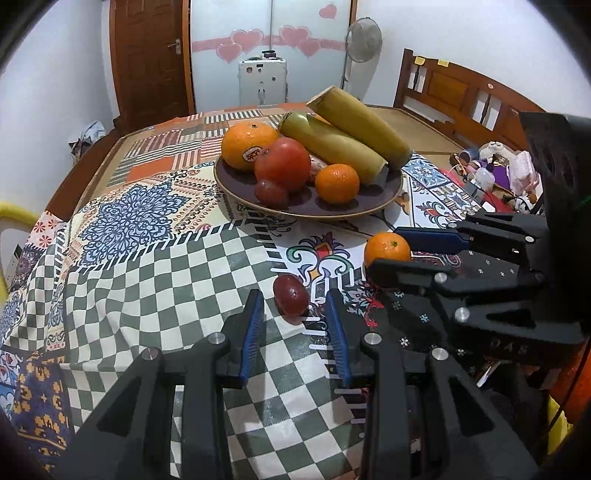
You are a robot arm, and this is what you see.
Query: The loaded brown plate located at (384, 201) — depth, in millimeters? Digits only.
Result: 179
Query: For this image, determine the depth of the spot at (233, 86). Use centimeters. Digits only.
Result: 163.7
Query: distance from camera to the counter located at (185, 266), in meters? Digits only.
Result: 0.156
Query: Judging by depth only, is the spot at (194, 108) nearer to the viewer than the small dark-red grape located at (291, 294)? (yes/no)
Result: No
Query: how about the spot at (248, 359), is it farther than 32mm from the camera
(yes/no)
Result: Yes
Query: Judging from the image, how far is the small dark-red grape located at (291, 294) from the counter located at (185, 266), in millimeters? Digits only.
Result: 86
